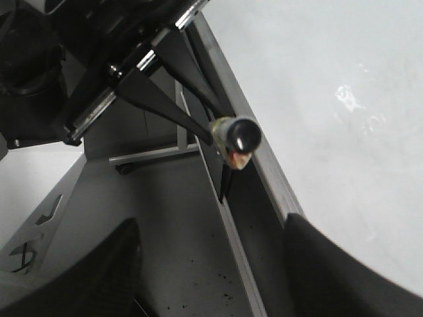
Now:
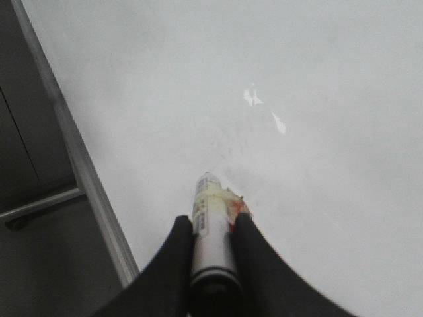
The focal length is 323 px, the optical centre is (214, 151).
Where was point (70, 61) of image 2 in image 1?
[228, 13]
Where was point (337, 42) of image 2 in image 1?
out of view
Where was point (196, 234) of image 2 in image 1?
on the gripper
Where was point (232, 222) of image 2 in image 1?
on the gripper
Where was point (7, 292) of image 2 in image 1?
[111, 225]
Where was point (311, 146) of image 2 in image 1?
out of view
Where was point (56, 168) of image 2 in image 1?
[164, 126]
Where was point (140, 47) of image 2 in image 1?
out of view
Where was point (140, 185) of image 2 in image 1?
[293, 115]
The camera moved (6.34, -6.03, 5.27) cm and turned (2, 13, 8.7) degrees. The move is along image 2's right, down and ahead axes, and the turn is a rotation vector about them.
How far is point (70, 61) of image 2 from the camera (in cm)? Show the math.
In image 1: (228, 13)
Lens distortion: small
Corrected for the turn = (228, 13) rotated by (-2, -13, -8.7) degrees = (134, 28)
Parallax in x = 134 - 70 = 64 px
Pixels from centre = 134 - 214 = -80 px
Depth = (focal length * move right - pixels from centre * move ahead) / parallax = (323 * 6.34 - (-80) * 5.27) / 64 = (2047.82 - (-421.6)) / 64 = 2469.42 / 64 = 38.6 cm
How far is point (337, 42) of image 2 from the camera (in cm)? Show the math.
In image 1: out of view, so can't triangulate
Depth: about 21.2 cm
